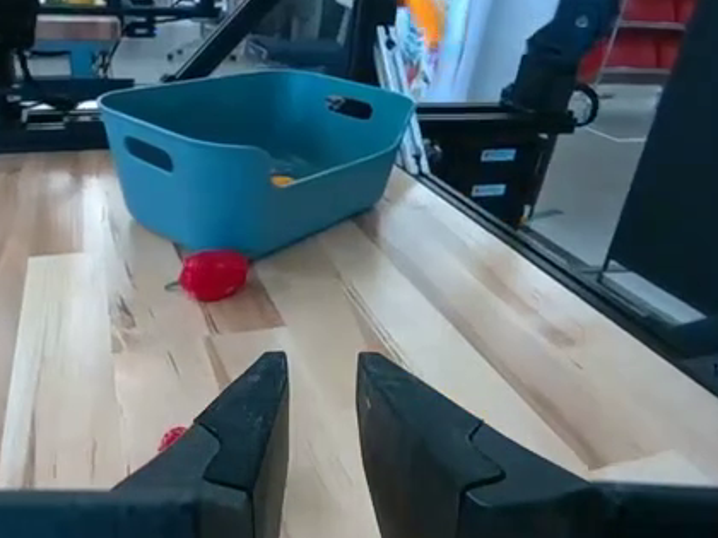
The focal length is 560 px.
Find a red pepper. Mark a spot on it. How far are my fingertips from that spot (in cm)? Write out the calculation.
Where the fingertips would meet: at (328, 381), depth: about 11.0 cm
Red pepper: at (214, 269), depth: about 29.9 cm
Forward = object depth - fingertip depth = 29.9 - 11.0 = 18.9 cm
Right of the fingertips: about -4.4 cm
Down from the fingertips: about -2.8 cm
Total distance = sqrt(forward^2 + right^2 + down^2) = sqrt(18.9^2 + (-4.4)^2 + (-2.8)^2) = 19.6 cm
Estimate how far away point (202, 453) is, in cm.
6.5
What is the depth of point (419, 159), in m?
0.507
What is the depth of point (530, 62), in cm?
64.0
